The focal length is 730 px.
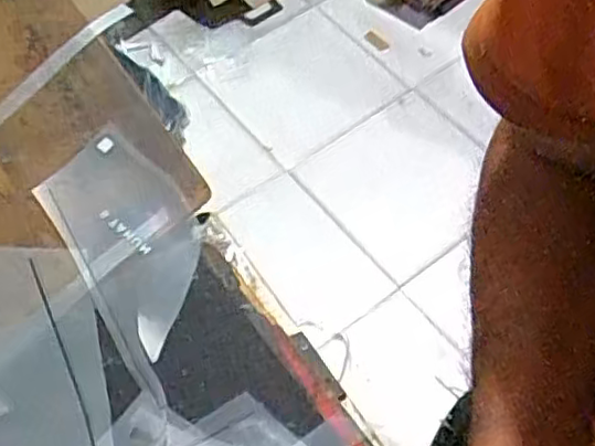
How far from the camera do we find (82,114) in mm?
810

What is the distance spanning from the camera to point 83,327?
2.356ft

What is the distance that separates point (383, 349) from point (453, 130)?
0.597m

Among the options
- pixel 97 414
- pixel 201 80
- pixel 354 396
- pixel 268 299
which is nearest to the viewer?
pixel 97 414

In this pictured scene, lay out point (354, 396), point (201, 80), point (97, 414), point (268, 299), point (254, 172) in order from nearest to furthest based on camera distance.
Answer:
point (97, 414)
point (268, 299)
point (354, 396)
point (254, 172)
point (201, 80)

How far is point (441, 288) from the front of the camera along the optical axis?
153.5cm

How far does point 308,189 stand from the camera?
5.692 ft

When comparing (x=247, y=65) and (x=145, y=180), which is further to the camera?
(x=247, y=65)

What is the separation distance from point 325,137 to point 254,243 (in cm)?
33.9

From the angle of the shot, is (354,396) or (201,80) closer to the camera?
(354,396)

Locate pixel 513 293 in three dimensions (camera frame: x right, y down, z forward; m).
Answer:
(0.121, 0.039, 0.403)

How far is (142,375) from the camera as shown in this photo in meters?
0.688

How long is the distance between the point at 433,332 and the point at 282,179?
20.64 inches

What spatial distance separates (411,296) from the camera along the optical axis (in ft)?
5.070

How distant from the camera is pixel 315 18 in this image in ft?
6.602

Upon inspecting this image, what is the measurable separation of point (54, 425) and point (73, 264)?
160 mm

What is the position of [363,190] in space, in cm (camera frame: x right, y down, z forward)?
(15.7, -7.7, 172.1)

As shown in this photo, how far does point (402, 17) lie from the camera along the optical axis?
6.448 ft

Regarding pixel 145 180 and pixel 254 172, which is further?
pixel 254 172

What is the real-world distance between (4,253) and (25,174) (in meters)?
0.089

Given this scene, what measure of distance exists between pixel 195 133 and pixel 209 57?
26.2cm

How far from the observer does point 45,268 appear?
0.734 metres

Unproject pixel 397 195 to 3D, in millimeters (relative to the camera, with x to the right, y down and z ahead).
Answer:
(236, -64, 1705)
